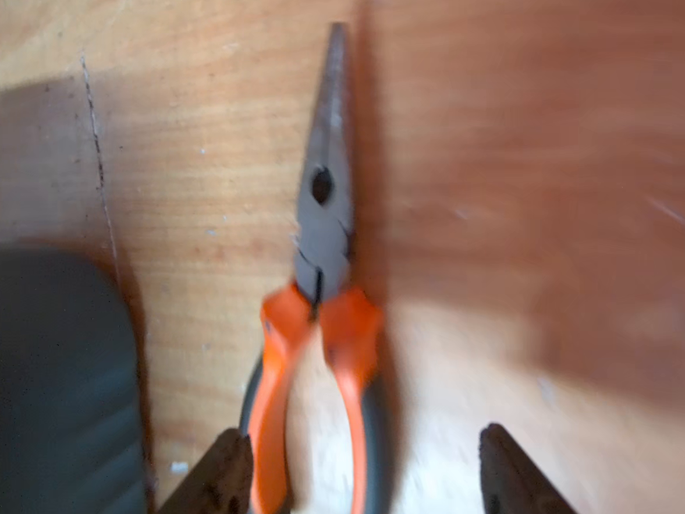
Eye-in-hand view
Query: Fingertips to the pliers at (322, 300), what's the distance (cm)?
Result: The gap is 3.9 cm.
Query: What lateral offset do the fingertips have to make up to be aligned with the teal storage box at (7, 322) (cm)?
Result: I'd say 11.2 cm left.
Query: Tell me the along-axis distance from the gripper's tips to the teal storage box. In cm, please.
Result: 3.3 cm more.
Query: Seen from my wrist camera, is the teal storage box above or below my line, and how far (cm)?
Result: It's 0.8 cm up.
